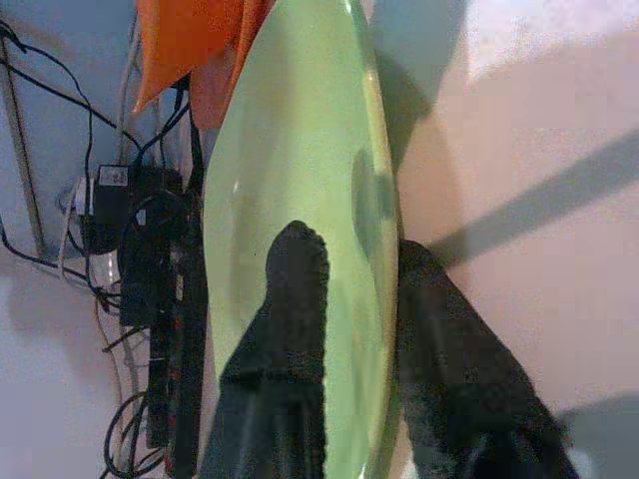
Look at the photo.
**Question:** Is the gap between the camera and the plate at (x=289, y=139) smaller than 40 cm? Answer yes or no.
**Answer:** Yes.

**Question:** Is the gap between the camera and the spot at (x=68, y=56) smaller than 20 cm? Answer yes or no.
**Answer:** No.

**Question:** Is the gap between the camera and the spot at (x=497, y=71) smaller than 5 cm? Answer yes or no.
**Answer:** No.

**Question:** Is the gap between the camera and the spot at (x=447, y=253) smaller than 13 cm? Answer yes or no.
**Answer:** Yes.

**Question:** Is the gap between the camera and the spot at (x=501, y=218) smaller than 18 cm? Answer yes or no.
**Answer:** Yes.

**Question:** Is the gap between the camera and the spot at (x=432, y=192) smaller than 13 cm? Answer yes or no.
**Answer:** Yes.

